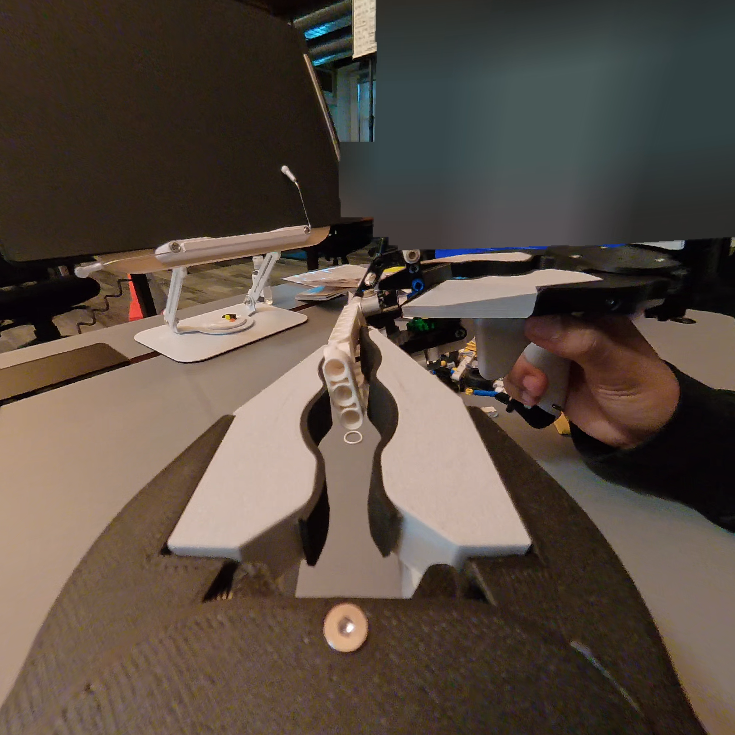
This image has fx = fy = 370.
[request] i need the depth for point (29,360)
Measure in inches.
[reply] 18.3
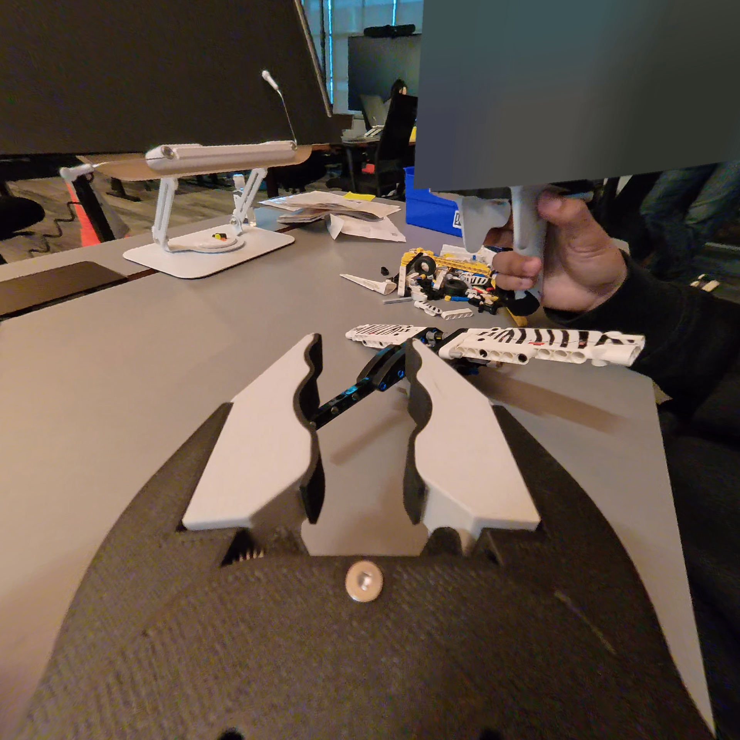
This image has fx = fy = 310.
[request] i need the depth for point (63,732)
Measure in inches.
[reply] 1.5
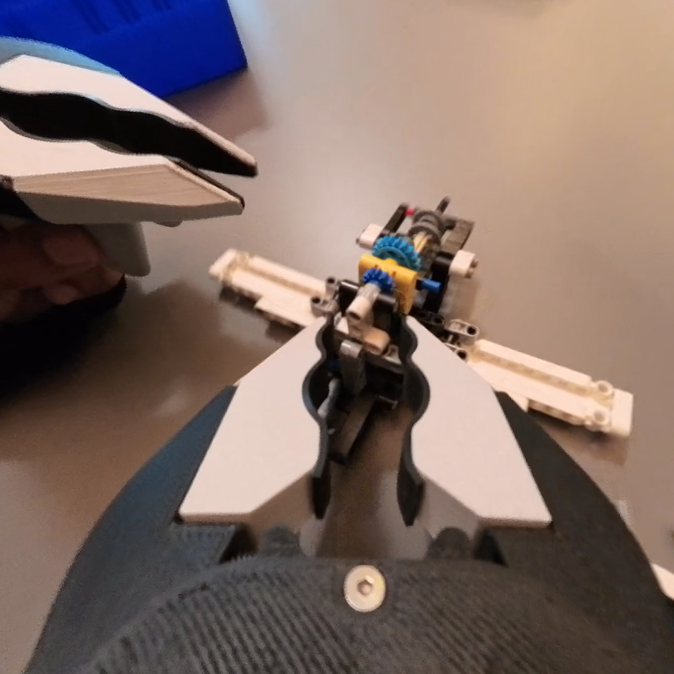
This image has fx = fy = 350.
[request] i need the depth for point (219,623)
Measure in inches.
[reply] 1.8
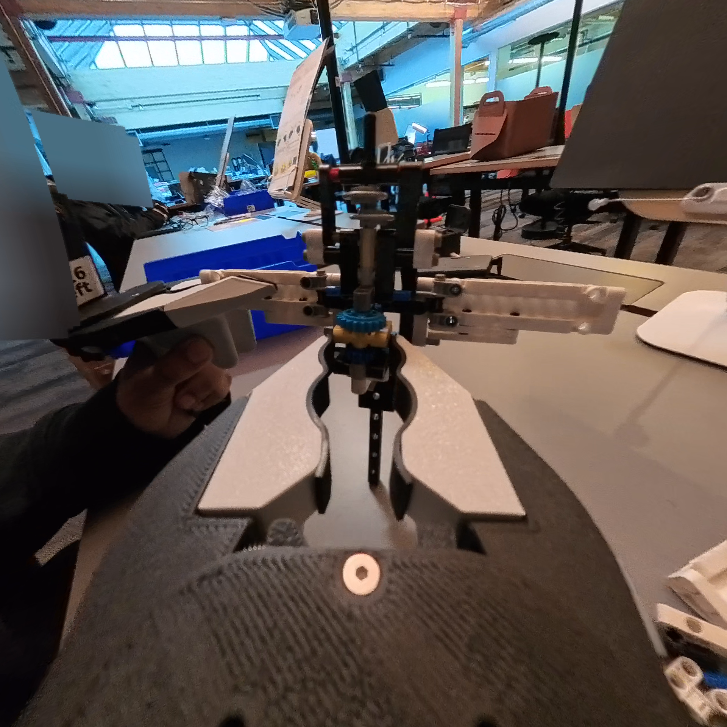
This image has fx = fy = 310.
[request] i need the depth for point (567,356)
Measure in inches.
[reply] 12.6
